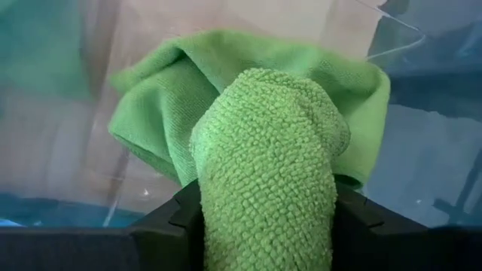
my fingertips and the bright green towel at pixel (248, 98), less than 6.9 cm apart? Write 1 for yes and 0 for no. 1
